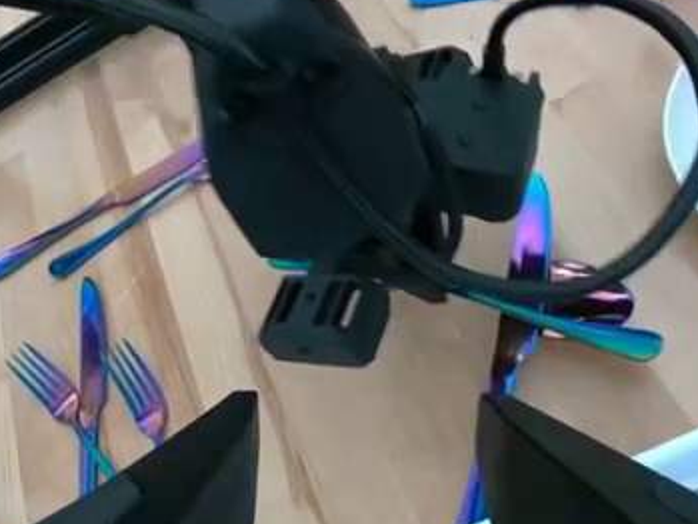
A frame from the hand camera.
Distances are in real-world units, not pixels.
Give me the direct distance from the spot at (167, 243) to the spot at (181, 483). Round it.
Roughly 42 cm.
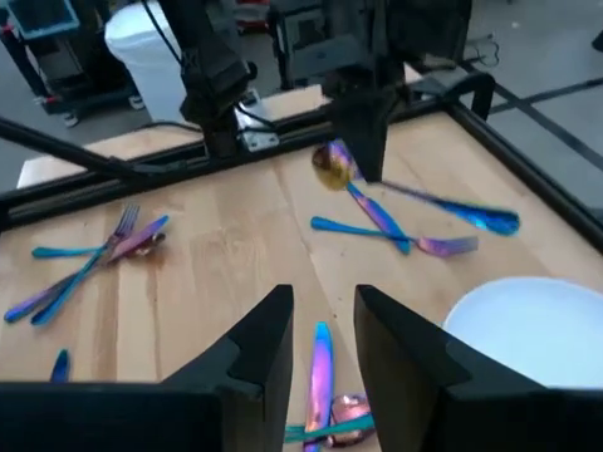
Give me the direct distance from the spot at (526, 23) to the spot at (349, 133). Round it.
Roughly 317 cm.
